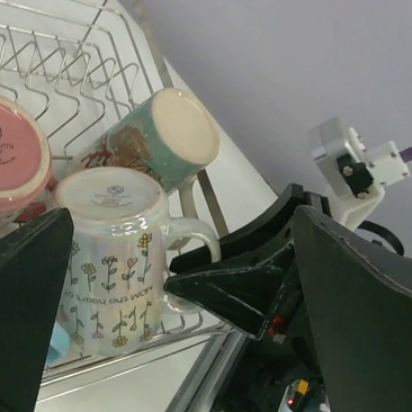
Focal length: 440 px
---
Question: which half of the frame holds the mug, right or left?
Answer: left

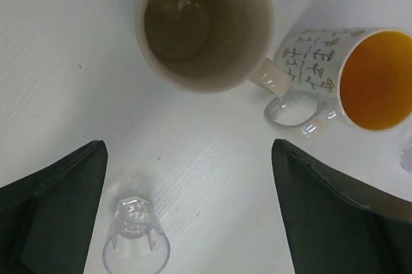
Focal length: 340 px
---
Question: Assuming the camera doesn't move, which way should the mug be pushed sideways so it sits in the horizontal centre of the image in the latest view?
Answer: left

